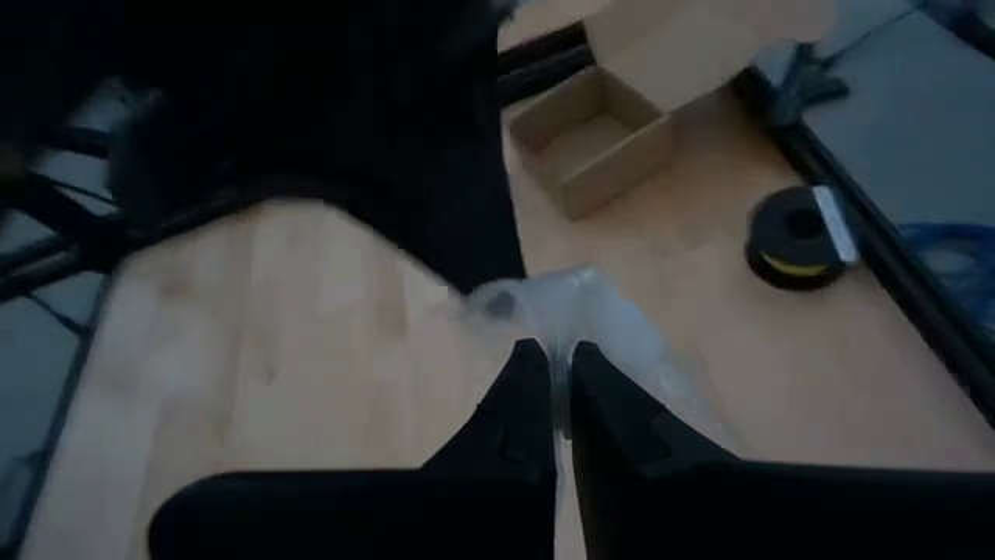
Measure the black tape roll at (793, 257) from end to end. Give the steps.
Actual span ≈ 7.0 cm
Opposite edges: (767, 198), (808, 290)
Apparent span = sqrt((808 - 767)^2 + (290 - 198)^2) = 101 px
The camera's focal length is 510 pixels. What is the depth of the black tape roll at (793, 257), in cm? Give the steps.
Depth = focal length * actual span / apparent span = 510 * 7.0 / 101 = 35.3 cm
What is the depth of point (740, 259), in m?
0.375
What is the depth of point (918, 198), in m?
1.148
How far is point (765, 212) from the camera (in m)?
0.353
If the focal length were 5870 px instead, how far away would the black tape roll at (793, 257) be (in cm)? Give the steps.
Depth = focal length * actual span / apparent span = 5870 * 7.0 / 101 = 406.8 cm
